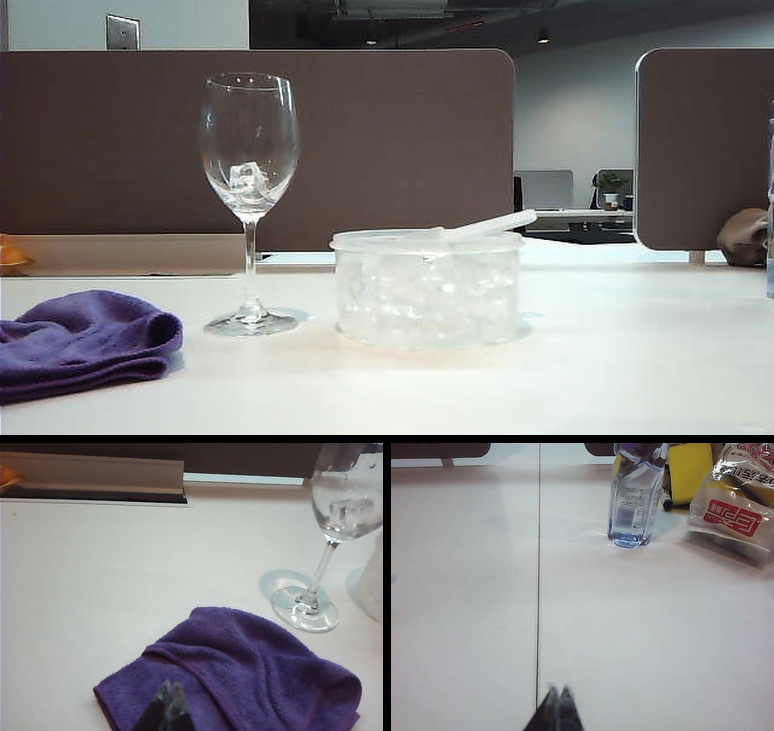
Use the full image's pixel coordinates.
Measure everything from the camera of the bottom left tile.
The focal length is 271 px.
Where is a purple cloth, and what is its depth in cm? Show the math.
Pixel: (239, 670)
Opposite edges: (121, 668), (345, 668)
Apparent size = 345 - 121 = 224 px
Real size ≈ 17.2 cm
Depth = focal length × real size / apparent size = 271 × 17.2 / 224 = 20.8 cm
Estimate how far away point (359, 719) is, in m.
0.21
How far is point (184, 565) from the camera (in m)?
0.35
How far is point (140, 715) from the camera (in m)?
0.19
